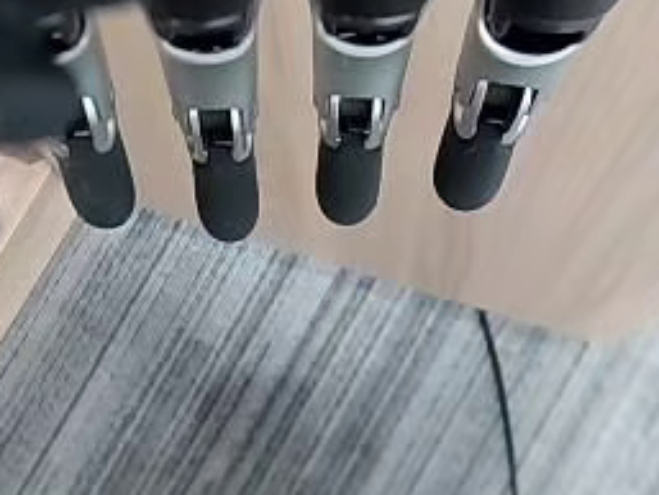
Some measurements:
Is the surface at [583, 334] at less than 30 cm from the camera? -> no
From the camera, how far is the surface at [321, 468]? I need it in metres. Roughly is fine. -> about 0.62 m
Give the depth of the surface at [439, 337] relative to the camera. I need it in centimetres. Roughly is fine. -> about 65 cm
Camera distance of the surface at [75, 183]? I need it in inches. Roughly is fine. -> about 6 in
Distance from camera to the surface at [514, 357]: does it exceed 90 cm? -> no
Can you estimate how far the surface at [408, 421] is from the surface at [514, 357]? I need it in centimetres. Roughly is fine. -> about 9 cm
